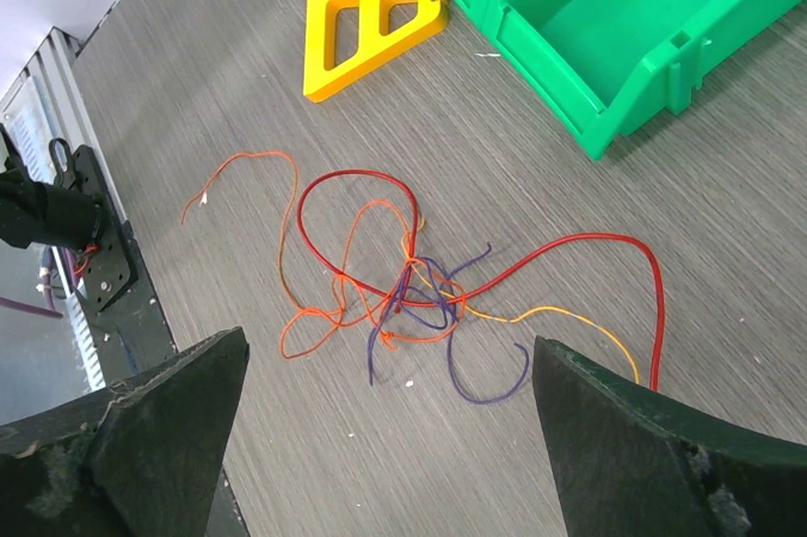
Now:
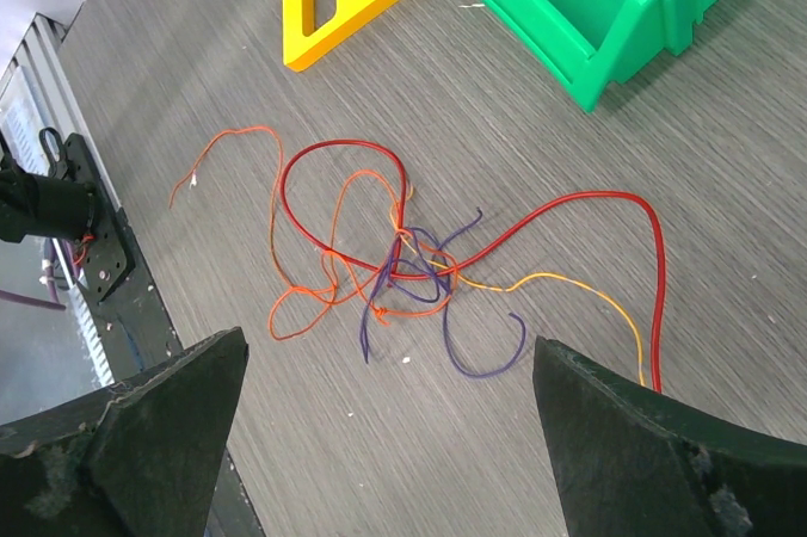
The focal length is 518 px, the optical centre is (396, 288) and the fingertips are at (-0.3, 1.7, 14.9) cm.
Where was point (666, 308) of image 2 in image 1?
[663, 341]
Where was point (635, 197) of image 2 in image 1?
[635, 240]
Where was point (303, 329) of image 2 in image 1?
[308, 350]
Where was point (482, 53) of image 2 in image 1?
[496, 98]
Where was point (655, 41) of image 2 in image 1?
[658, 101]
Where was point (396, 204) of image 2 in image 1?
[408, 234]
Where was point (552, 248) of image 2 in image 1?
[555, 284]
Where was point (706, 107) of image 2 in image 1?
[701, 164]
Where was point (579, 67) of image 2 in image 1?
[589, 120]
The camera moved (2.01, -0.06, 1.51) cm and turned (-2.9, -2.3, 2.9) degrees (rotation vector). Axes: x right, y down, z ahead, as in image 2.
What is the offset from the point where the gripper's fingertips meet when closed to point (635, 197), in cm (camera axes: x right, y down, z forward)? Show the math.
Same point in image 1: (635, 240)
Lens distortion: small
With the camera's turn undone = (635, 240) rotated by (2.9, 2.3, -2.9) degrees = (659, 199)
Disparity in x = 659 − 635 = 24 px
Pixels from centre = 659 − 396 = 263 px
Depth = (focal length × move right − pixels from centre × move ahead) / disparity = (518 × 2.01 − 263 × 1.51) / 24 = (1041.18 − 397.13) / 24 = 644.05 / 24 = 26.8 cm
Right of the camera = (x − centre x) × depth / focal length = (635 − 396) × 26.8 / 518 = 12.4 cm
Down from the camera = (y − centre y) × depth / focal length = (197 − 288) × 26.8 / 518 = -4.7 cm
From the fingertips = (right, down, depth) − fingertips = (12.4, -4.7, 26.8) − (-0.3, 1.7, 14.9) = (12.7, -6.4, 11.9) cm
Would closing now pinch that exact spot? no
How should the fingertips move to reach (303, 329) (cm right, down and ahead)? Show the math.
Same point in image 1: (308, 350)
Lens distortion: small
With the camera's turn undone = (308, 350) rotated by (2.9, 2.3, -2.9) degrees = (332, 327)
Disparity in x = 332 − 303 = 29 px
Pixels from centre = 332 − 396 = -64 px
Depth = (focal length × move right − pixels from centre × move ahead) / disparity = (518 × 2.01 − (-64) × 1.51) / 29 = (1041.18 − (-96.64)) / 29 = 1137.82 / 29 = 39.2 cm
Right of the camera = (x − centre x) × depth / focal length = (303 − 396) × 39.2 / 518 = -7.0 cm
Down from the camera = (y − centre y) × depth / focal length = (329 − 288) × 39.2 / 518 = 3.1 cm
From the fingertips = (right, down, depth) − fingertips = (-7.0, 3.1, 39.2) − (-0.3, 1.7, 14.9) = (-6.7, 1.4, 24.3) cm
Would closing now pinch that exact spot? no
